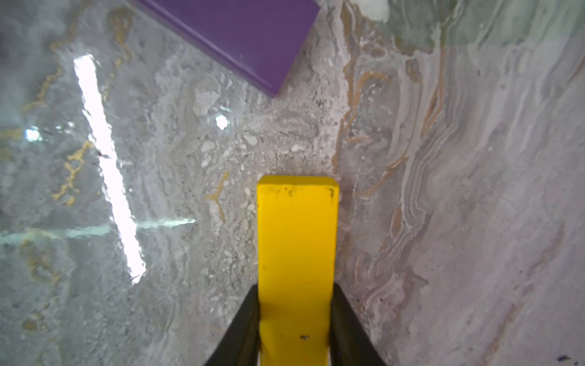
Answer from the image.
Input: Compute the depth of the yellow block @ (297, 240) in camera coordinates.
Output: around 7.6 centimeters
Input: What distance separates the point at (419, 51) from the yellow block @ (297, 240)?
Output: around 8.9 centimeters
Input: Calculate the distance from the point at (461, 311) to the point at (320, 96).
Output: around 14.1 centimeters
Input: quick check: the point at (534, 173) or the point at (175, 259) closer to cam?
Output: the point at (175, 259)
